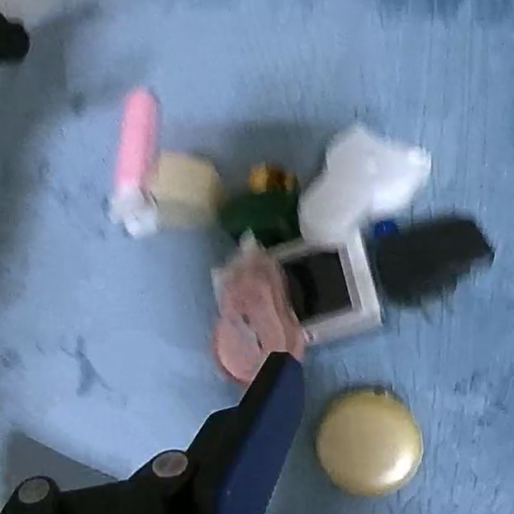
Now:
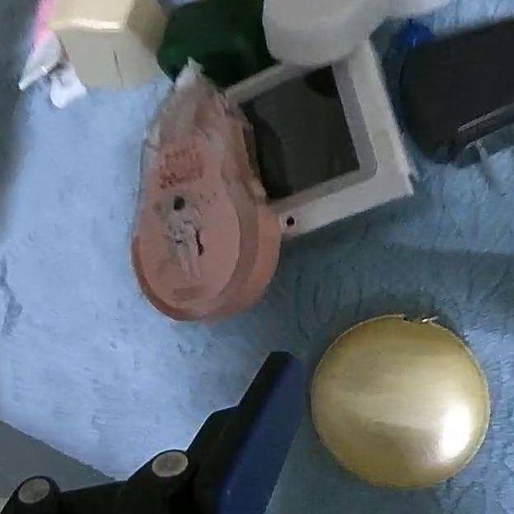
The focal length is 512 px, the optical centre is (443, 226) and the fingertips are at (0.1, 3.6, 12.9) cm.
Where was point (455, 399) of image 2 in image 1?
[402, 442]
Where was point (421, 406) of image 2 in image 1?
[380, 445]
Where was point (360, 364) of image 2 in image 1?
[345, 419]
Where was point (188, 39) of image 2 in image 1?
[246, 216]
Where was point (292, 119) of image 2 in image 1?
[313, 276]
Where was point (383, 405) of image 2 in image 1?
[358, 443]
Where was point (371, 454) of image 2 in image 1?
[349, 473]
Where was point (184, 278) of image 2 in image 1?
[249, 364]
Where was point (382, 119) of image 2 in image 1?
[366, 280]
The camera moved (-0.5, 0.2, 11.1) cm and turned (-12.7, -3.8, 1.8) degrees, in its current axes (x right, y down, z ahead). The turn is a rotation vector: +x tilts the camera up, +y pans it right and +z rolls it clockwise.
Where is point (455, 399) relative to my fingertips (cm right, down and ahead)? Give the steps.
In image 1: (402, 442)
Lens distortion: too large to triangulate
Estimated depth ≈ 13.7 cm
Right of the camera ≈ 0.3 cm
Down from the camera ≈ 4.8 cm
Offset = (right, down, depth) - fingertips = (0.3, 4.8, 13.7) - (0.1, 3.6, 12.9) = (0.2, 1.2, 0.8) cm
Is that point where the fingertips would close? maybe
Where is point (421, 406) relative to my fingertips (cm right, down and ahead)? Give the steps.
In image 1: (380, 445)
Lens distortion: too large to triangulate
Estimated depth ≈ 13.7 cm
Right of the camera ≈ -0.6 cm
Down from the camera ≈ 5.1 cm
Offset = (right, down, depth) - fingertips = (-0.6, 5.1, 13.7) - (0.1, 3.6, 12.9) = (-0.7, 1.5, 0.8) cm
Is that point where the fingertips would close? maybe
